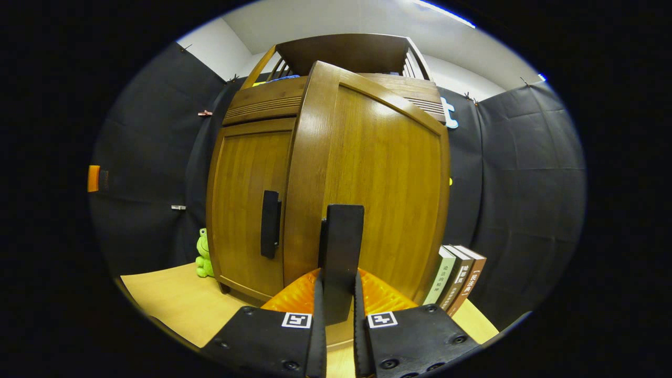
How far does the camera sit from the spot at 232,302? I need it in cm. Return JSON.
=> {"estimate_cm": 33.6}
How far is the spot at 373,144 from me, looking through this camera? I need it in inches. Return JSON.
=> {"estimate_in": 7.0}
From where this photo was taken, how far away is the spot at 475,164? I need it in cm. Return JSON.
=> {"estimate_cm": 75.8}
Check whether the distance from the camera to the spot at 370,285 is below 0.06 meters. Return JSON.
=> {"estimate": false}
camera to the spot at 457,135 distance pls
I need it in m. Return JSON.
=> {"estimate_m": 0.768}
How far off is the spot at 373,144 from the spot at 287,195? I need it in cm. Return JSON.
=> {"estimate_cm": 11.4}
